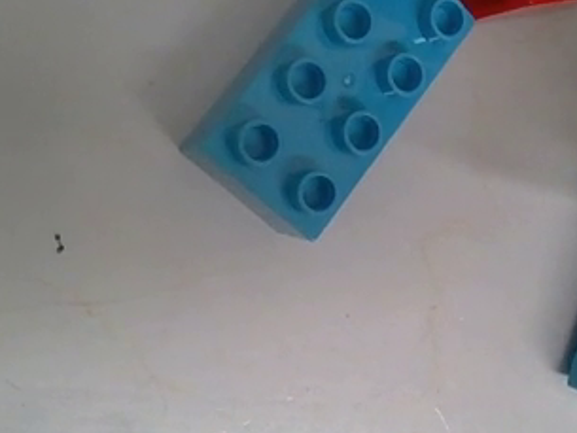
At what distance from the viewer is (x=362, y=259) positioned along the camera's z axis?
18.4cm

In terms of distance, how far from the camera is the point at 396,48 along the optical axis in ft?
0.529

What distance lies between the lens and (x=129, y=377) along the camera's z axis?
165 millimetres

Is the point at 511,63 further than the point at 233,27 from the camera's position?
Yes

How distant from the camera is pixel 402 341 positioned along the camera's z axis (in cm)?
19.0

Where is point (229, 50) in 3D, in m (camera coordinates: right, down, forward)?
(-0.013, -0.037, 0.168)

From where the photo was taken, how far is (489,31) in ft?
0.632

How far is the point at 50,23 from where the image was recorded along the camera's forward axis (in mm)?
154

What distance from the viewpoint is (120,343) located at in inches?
6.45

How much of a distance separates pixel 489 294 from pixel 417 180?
39mm

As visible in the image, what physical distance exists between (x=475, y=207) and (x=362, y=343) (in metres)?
0.047

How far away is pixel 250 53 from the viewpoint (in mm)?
170

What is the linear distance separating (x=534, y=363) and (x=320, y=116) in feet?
0.336

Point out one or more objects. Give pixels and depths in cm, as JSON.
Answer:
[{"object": "blue brick", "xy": [326, 78], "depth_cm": 15.2}]

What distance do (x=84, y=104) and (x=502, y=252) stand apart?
4.47 inches

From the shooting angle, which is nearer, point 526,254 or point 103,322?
point 103,322

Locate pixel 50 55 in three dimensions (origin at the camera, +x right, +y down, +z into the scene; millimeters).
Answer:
(-48, -32, 154)

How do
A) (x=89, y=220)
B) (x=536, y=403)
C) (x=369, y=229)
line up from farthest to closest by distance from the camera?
(x=536, y=403)
(x=369, y=229)
(x=89, y=220)
